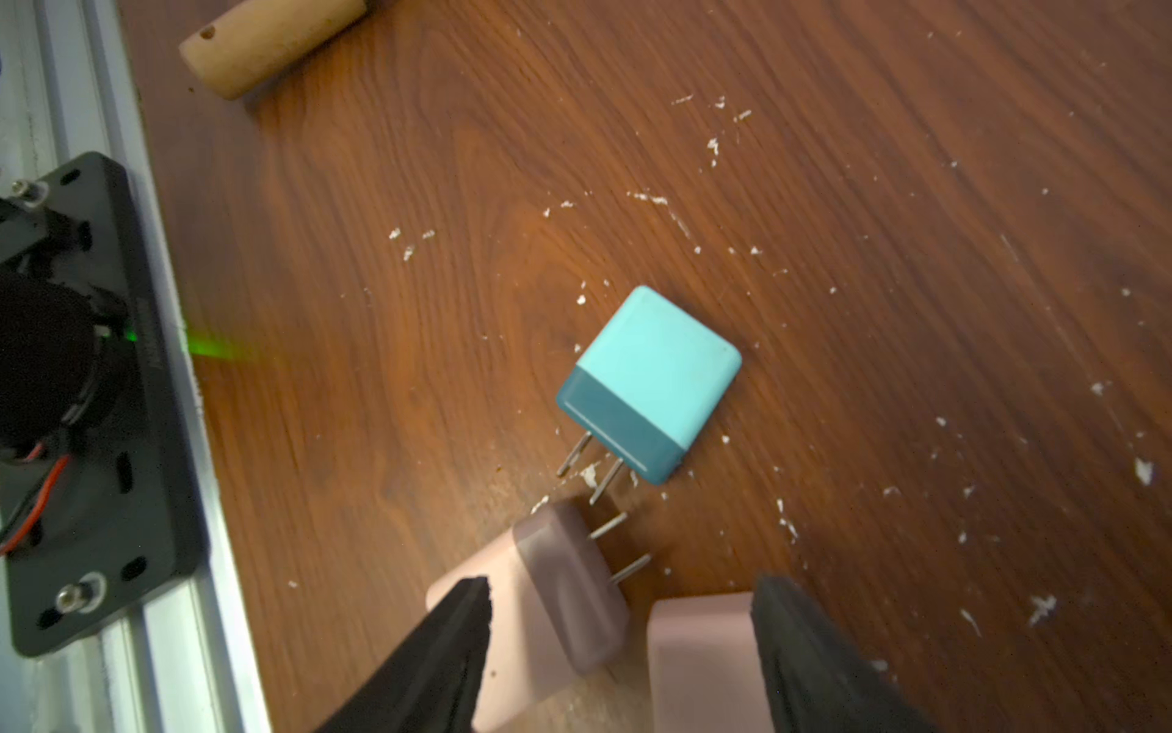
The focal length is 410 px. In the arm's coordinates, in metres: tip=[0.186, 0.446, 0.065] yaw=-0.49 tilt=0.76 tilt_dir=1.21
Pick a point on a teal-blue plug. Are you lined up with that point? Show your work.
Teal-blue plug: at (653, 375)
Spot straight below the gripper: (628, 576)
Error right in the image ≈ 0.009 m
Error up in the image ≈ 0.055 m
Image right, in the arm's axes = (cos(yaw), sin(yaw)) = (cos(-0.49), sin(-0.49)) = (0.882, -0.471)
Image up, in the arm's axes = (-sin(yaw), cos(yaw)) = (0.471, 0.882)
Move = error right × image right + error up × image up = 0.009 × (0.882, -0.471) + 0.055 × (0.471, 0.882) = (0.034, 0.044) m
New position = tip + move = (0.186, 0.446) + (0.034, 0.044) = (0.220, 0.490) m
Length of the move = √(0.034² + 0.044²) = 0.056 m
Lined up (within 0.02 m)? 0.056 ≥ 0.02, so no
